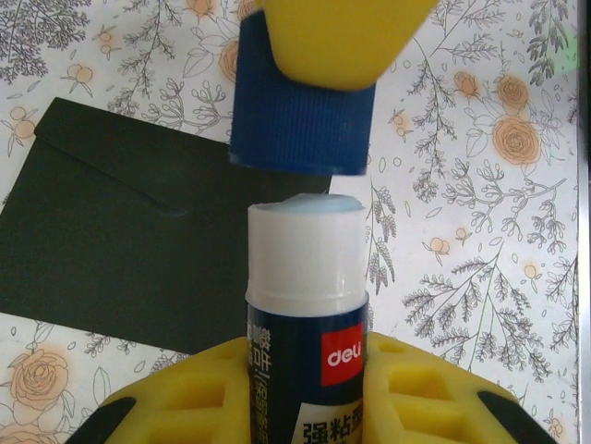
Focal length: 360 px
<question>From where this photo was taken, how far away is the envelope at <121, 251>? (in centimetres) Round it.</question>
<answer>20 cm</answer>
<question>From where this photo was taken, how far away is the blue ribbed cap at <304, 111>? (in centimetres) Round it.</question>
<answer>5 cm</answer>
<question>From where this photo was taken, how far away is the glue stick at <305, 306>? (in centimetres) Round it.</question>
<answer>6 cm</answer>
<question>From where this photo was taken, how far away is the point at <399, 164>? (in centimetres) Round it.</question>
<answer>24 cm</answer>
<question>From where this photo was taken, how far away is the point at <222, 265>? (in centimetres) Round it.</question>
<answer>21 cm</answer>
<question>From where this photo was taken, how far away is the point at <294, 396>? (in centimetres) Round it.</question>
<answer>6 cm</answer>
